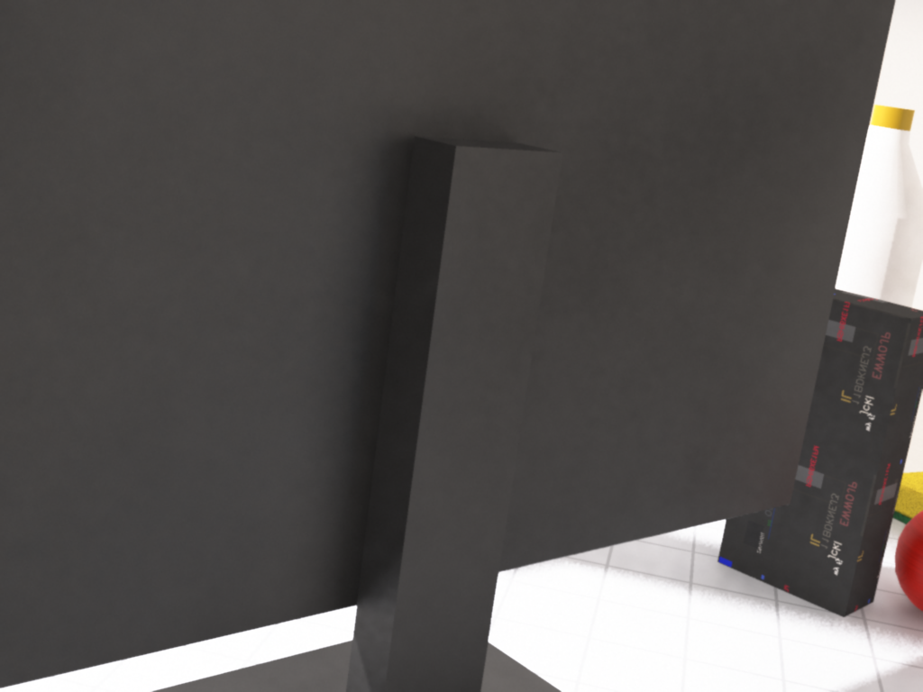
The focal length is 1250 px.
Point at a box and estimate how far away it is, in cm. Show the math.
Location: (842, 462)
Endpoints: (791, 593), (865, 296)
Span in pixels = √((865 - 791)² + (593 - 296)²) = 306 px
True span ≈ 19.7 cm
Depth = focal length × true span / span in pixels = 1250 × 19.7 / 306 = 80.5 cm
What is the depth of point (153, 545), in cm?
45.0
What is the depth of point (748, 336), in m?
0.650
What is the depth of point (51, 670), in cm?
43.7
